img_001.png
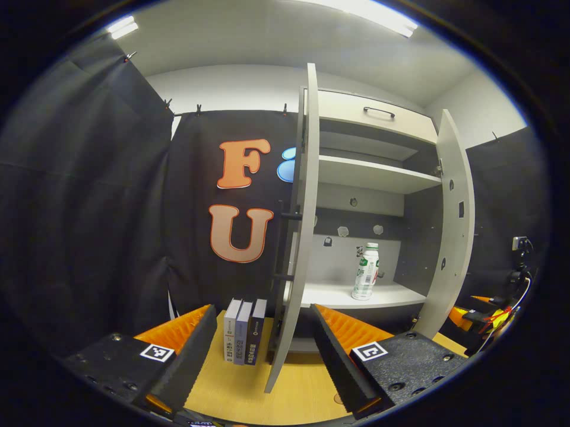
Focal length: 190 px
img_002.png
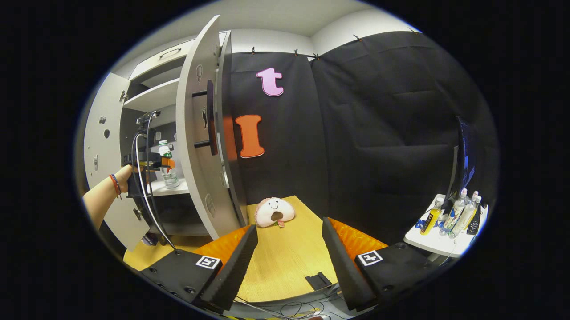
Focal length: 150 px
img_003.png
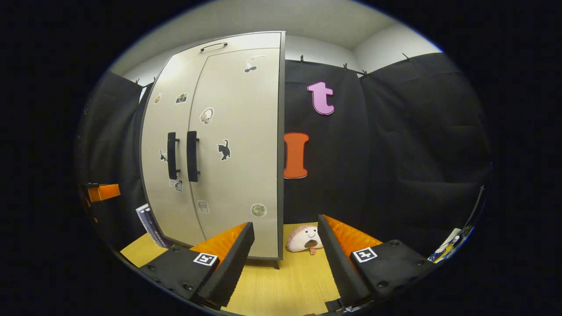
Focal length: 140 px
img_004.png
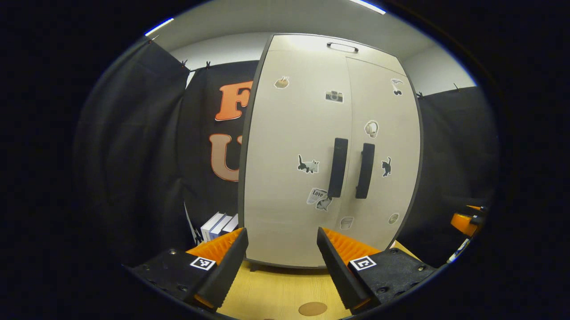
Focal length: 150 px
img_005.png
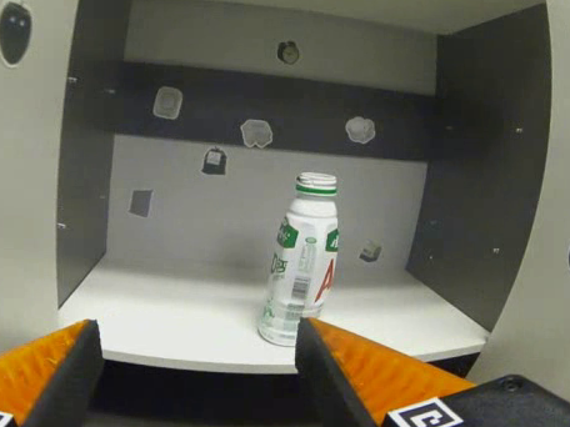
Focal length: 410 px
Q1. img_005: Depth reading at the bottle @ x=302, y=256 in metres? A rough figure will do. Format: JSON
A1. {"result_m": 0.38}

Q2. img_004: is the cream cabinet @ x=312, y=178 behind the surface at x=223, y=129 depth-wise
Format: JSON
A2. {"result": false}

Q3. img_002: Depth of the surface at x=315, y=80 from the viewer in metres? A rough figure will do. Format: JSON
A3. {"result_m": 1.04}

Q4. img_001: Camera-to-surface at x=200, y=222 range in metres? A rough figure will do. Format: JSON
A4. {"result_m": 0.90}

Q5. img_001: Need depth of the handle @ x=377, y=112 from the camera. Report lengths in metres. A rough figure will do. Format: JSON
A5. {"result_m": 0.53}

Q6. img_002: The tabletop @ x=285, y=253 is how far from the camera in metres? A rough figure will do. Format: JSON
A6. {"result_m": 0.47}

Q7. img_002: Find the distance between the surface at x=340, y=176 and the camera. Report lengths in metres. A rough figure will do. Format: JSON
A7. {"result_m": 1.06}

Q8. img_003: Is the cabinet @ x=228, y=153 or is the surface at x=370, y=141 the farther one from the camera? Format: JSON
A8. {"result": "surface at x=370, y=141"}

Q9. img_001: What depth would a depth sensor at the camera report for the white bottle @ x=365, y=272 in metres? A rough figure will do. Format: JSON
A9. {"result_m": 0.51}

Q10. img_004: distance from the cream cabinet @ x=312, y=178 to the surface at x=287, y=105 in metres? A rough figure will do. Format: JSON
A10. {"result_m": 0.20}

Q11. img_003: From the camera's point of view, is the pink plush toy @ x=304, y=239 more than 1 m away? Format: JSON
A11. {"result": false}

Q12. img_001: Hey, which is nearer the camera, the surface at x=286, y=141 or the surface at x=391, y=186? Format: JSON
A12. {"result": "surface at x=391, y=186"}

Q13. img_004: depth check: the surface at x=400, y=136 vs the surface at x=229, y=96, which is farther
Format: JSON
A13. {"result": "surface at x=229, y=96"}

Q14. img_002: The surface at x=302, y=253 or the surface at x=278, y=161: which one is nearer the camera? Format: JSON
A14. {"result": "surface at x=302, y=253"}

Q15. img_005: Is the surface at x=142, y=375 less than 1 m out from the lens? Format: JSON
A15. {"result": true}

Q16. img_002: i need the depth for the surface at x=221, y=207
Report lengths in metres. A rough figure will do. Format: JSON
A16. {"result_m": 0.30}

